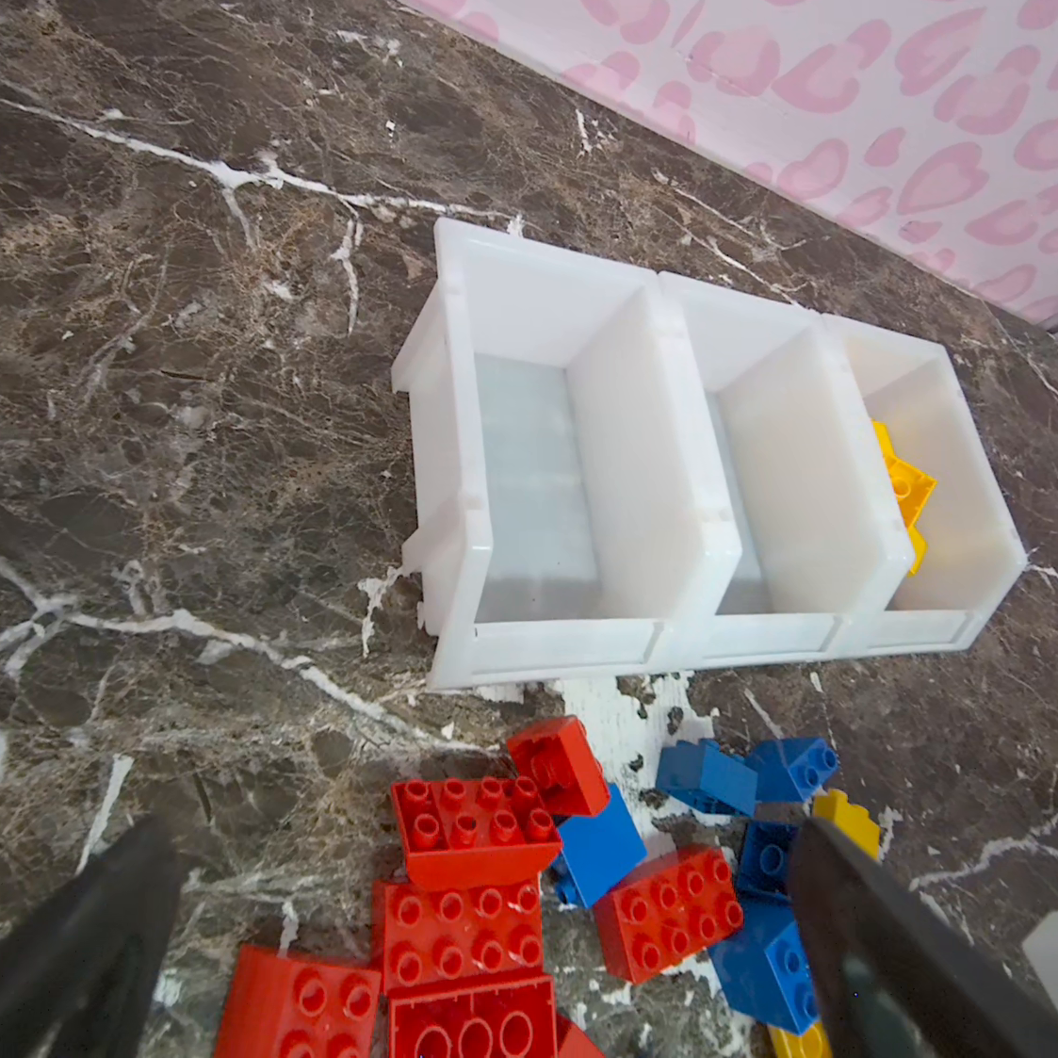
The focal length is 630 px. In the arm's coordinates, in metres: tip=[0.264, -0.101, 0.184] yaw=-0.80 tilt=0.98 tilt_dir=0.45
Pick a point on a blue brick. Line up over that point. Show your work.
Blue brick: pixel (760, 961)
Where the gripper would land: (281, 826)
Gap right in the picture ≈ 0.198 m
Gap up in the picture ≈ -0.049 m
Picture right, in the arm's axes = (cos(yaw), sin(yaw)) = (cos(-0.80), sin(-0.80)) = (0.697, -0.717)
Picture up, in the arm's axes = (-sin(yaw), cos(yaw)) = (0.717, 0.697)
Move = gap right × picture right + gap up × picture up = 0.198 × (0.697, -0.717) + (-0.049) × (0.717, 0.697) = (0.103, -0.176) m
New position = tip + move = (0.264, -0.101) + (0.103, -0.176) = (0.367, -0.277) m
Length of the move = √(0.103² + (-0.176)²) = 0.204 m
Already lined up (within 0.02 m)? 0.204 ≥ 0.02, so no
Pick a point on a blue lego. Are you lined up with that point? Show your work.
Blue lego: pixel (704, 777)
Where the gripper would land: (281, 826)
Gap right in the picture ≈ 0.179 m
Gap up in the picture ≈ 0.017 m
Picture right, in the arm's axes = (cos(yaw), sin(yaw)) = (cos(-0.80), sin(-0.80)) = (0.697, -0.717)
Picture up, in the arm's axes = (-sin(yaw), cos(yaw)) = (0.717, 0.697)
Move = gap right × picture right + gap up × picture up = 0.179 × (0.697, -0.717) + 0.017 × (0.717, 0.697) = (0.137, -0.116) m
New position = tip + move = (0.264, -0.101) + (0.137, -0.116) = (0.401, -0.217) m
Length of the move = √(0.137² + (-0.116)²) = 0.180 m
Lined up (within 0.02 m)? 0.180 ≥ 0.02, so no
